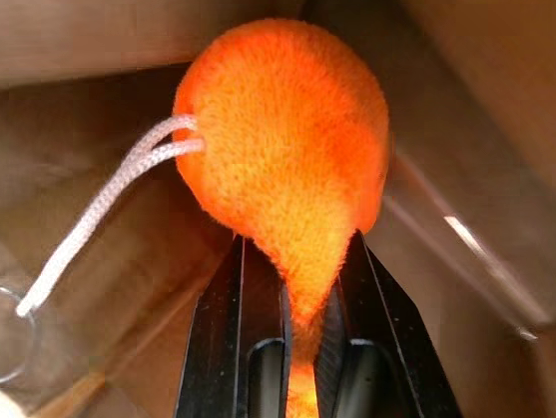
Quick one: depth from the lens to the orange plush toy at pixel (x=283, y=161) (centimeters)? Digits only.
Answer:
6.9
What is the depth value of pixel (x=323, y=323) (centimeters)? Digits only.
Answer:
7.0
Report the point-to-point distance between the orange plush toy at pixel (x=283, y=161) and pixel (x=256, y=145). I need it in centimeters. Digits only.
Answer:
0.6
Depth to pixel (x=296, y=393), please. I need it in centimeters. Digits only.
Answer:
8.0
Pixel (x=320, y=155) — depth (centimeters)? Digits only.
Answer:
7.0
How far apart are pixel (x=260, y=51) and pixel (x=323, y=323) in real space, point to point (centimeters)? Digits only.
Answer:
5.2
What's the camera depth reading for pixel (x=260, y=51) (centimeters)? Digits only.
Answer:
7.5
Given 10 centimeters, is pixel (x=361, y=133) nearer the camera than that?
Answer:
Yes
